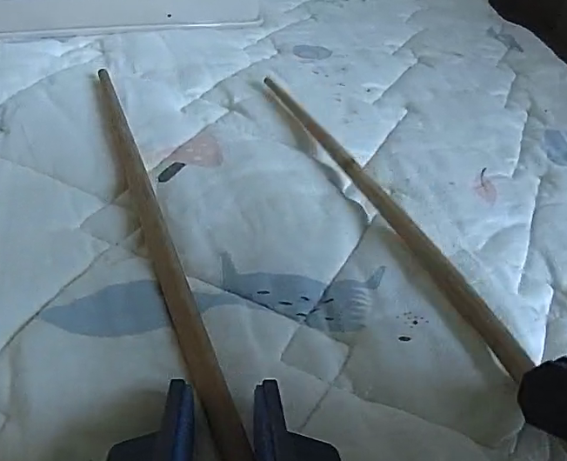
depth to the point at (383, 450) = 127 millimetres
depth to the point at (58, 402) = 115 millimetres
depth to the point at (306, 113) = 232 millimetres
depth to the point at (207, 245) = 164 millimetres
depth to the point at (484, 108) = 291 millimetres
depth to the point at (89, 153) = 185 millimetres
